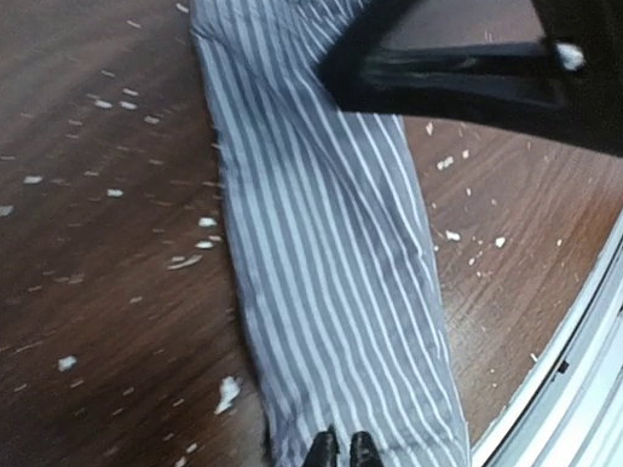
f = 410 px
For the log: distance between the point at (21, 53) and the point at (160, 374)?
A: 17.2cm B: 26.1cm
A
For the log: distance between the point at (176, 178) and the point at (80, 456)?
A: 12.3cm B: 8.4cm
A
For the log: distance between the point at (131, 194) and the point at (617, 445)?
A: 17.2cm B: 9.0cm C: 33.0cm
C
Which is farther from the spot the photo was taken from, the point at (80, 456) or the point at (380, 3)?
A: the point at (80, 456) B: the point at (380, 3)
A
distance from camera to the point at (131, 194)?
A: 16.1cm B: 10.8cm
A
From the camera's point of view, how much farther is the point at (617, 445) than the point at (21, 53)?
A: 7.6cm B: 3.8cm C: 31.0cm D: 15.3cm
B
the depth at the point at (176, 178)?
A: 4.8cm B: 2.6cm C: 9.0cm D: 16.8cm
D
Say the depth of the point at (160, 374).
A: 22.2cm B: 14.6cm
B
